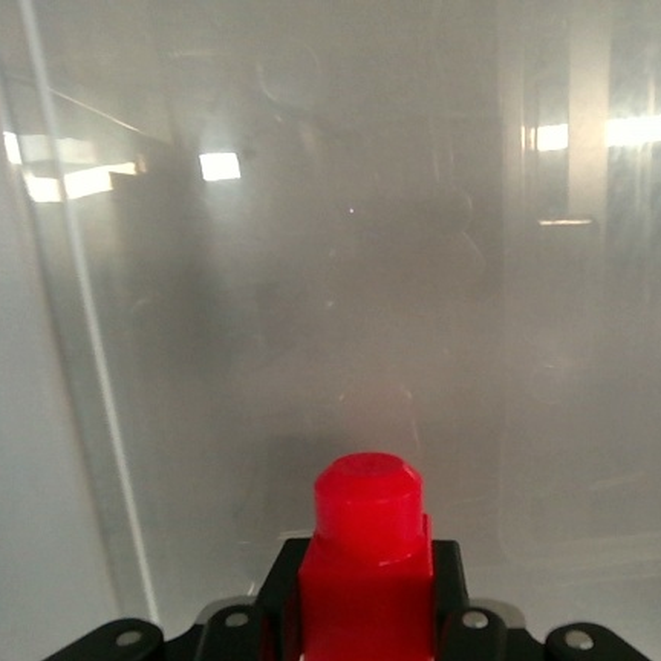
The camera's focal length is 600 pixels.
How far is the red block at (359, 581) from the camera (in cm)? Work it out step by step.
True size ~ 3.0 cm
Endpoints: (299, 581), (432, 581)
Size in pixels = 432 - 299 = 133 px
Distance = focal length * true size / size in pixels = 600 * 3.0 / 133 = 13.5 cm
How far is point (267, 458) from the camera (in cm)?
18.3
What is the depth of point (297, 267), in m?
0.167
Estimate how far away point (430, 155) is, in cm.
15.9
